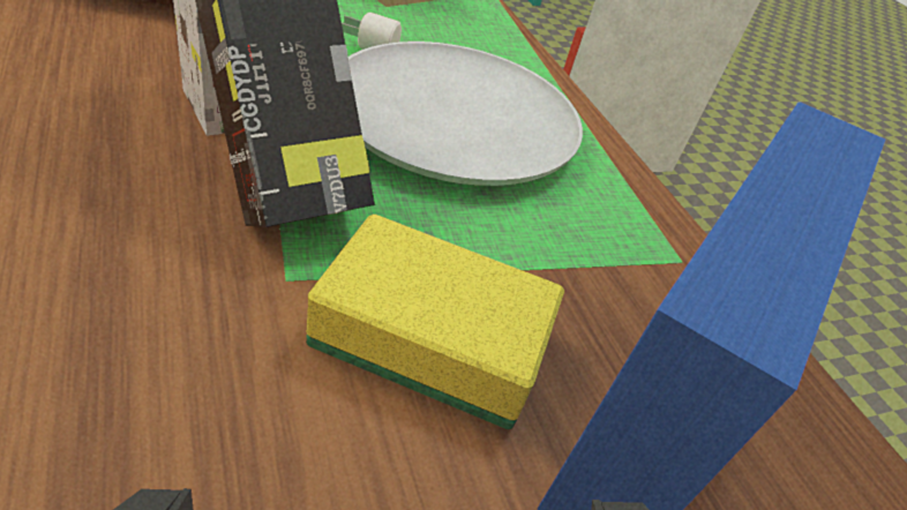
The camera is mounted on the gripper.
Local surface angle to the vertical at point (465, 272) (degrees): 90°
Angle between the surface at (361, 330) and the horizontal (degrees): 90°
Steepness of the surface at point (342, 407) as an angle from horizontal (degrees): 0°
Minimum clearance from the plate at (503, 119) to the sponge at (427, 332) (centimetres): 7 cm
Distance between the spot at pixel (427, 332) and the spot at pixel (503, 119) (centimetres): 23 cm
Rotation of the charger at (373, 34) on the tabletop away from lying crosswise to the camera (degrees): 17°
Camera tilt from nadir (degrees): 49°
